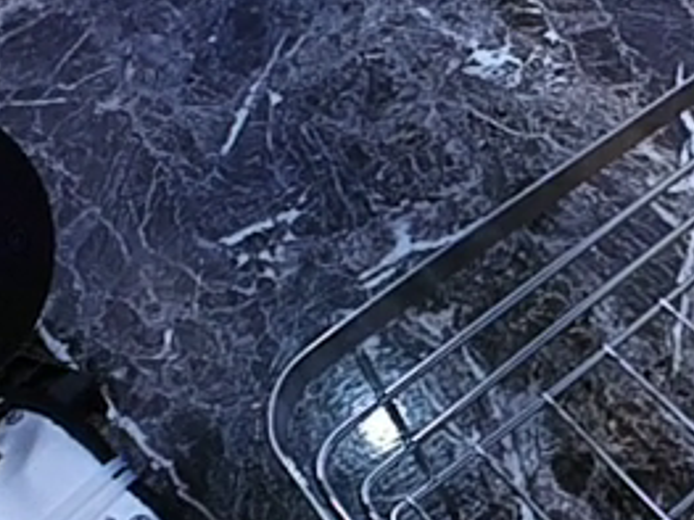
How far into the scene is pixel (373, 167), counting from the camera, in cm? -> approx. 42.1cm
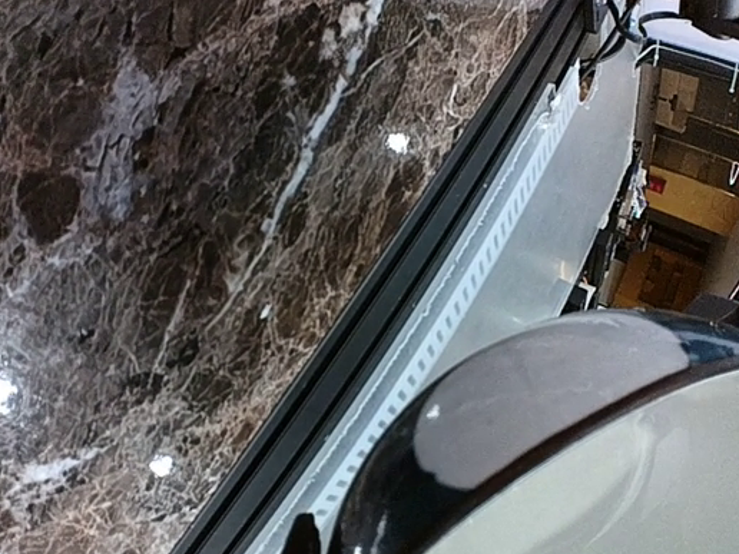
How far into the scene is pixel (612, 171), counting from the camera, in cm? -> approx. 66.4cm
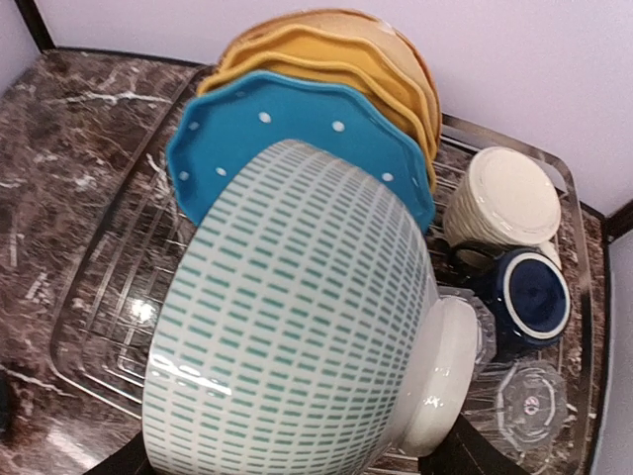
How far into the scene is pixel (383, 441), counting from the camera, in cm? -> approx. 6.8cm
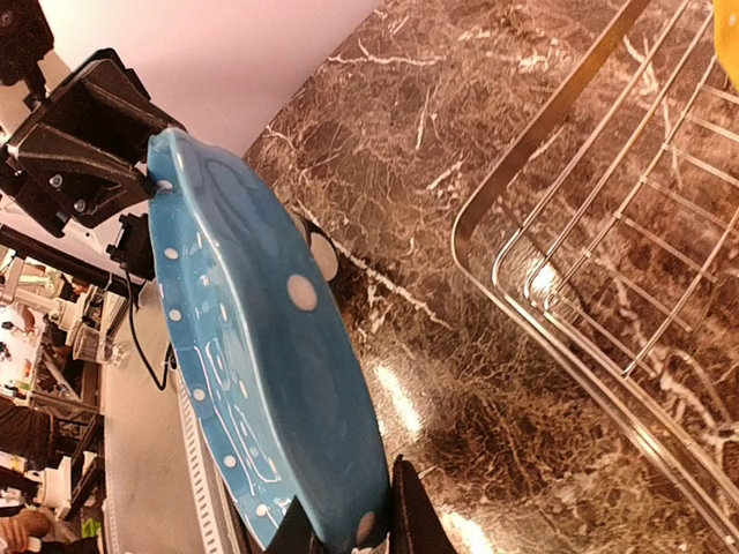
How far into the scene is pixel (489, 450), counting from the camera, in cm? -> approx. 22.1cm
